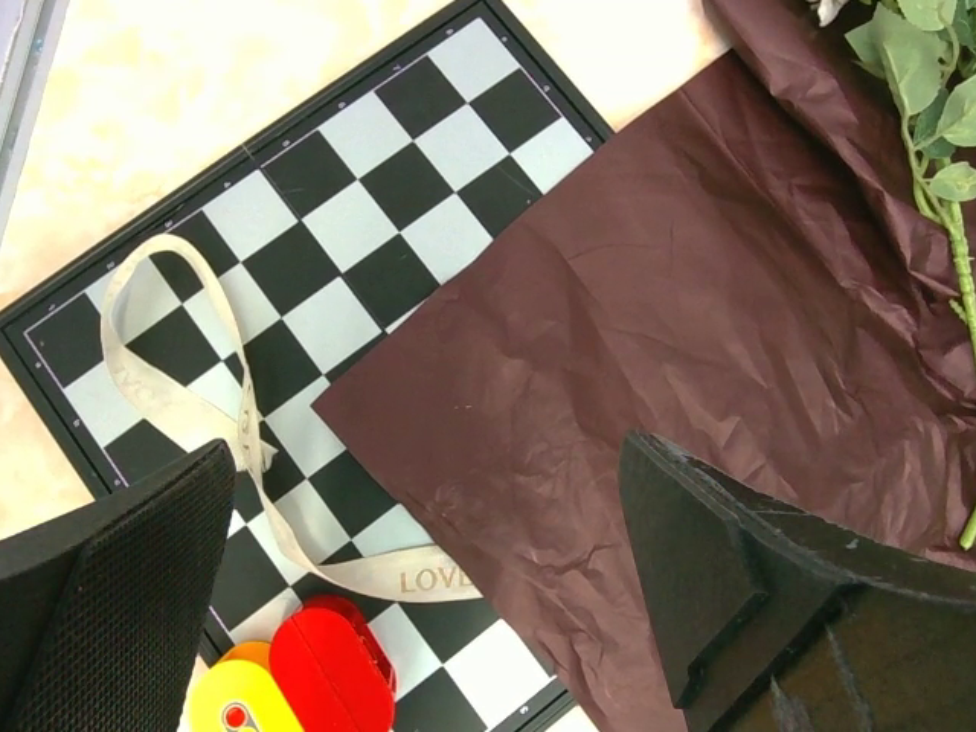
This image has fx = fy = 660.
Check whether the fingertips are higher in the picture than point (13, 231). no
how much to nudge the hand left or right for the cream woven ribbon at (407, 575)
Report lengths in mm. left by 12 millimeters
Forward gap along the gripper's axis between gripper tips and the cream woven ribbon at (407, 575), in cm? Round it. approximately 4 centimeters
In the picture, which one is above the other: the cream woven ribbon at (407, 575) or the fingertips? the fingertips
